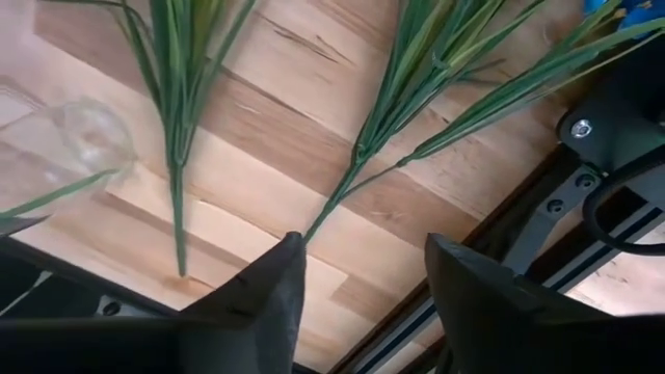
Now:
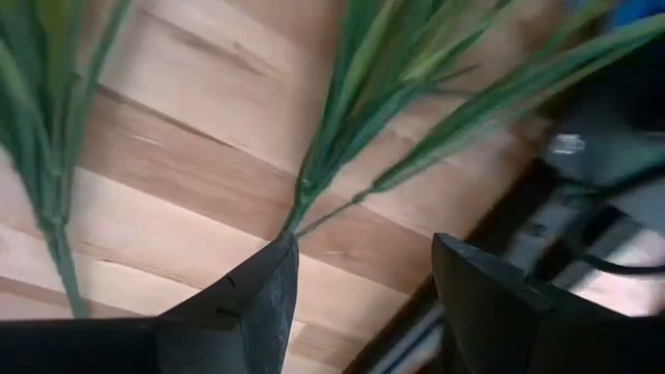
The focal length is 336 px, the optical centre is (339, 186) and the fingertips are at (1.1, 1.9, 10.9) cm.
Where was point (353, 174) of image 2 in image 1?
[400, 146]
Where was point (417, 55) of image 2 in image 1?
[456, 49]
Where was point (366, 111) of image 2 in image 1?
[412, 92]
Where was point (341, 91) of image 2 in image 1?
[394, 75]
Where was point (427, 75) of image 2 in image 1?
[463, 64]
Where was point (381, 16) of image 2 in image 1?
[431, 17]
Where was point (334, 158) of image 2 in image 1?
[385, 129]
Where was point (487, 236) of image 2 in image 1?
[511, 210]
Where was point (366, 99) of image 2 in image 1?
[413, 82]
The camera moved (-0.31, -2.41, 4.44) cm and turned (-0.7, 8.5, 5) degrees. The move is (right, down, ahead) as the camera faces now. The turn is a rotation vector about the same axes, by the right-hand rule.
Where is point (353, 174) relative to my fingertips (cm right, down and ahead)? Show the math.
Match in image 1: (400, 146)
Lens distortion: small
With the camera's turn undone = (400, 146) rotated by (0.7, -8.5, -5) degrees = (346, 140)
Parallax in y = 140 − 174 = -34 px
Pixels from centre = 140 − 186 = -46 px
Depth = (focal length × move down − pixels from centre × move ahead) / parallax = (336 × (-2.41) − (-46) × 4.44) / (-34) = (-809.76 − (-204.24)) / (-34) = -605.52 / (-34) = 17.8 cm
Right of the camera = (x − centre x) × depth / focal length = (353 − 339) × 17.8 / 336 = 0.7 cm
Down from the camera = (y − centre y) × depth / focal length = (174 − 186) × 17.8 / 336 = -0.6 cm
From the fingertips = (right, down, depth) − fingertips = (0.7, -0.6, 17.8) − (1.1, 1.9, 10.9) = (-0.4, -2.5, 6.9) cm
Between the fingers? no
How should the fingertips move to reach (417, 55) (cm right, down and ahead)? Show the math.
Match in image 1: (456, 49)
Lens distortion: small
With the camera's turn undone = (456, 49) rotated by (0.7, -8.5, -5) degrees = (391, 42)
Parallax in x = 391 − 417 = -26 px
Pixels from centre = 391 − 339 = 52 px
Depth = (focal length × move right − pixels from centre × move ahead) / parallax = (336 × (-0.31) − 52 × 4.44) / (-26) = (-104.16 − 230.88) / (-26) = -335.04 / (-26) = 12.9 cm
Right of the camera = (x − centre x) × depth / focal length = (417 − 339) × 12.9 / 336 = 3.0 cm
Down from the camera = (y − centre y) × depth / focal length = (55 − 186) × 12.9 / 336 = -5.0 cm
From the fingertips = (right, down, depth) − fingertips = (3.0, -5.0, 12.9) − (1.1, 1.9, 10.9) = (1.9, -6.9, 2.0) cm
Between the fingers? no
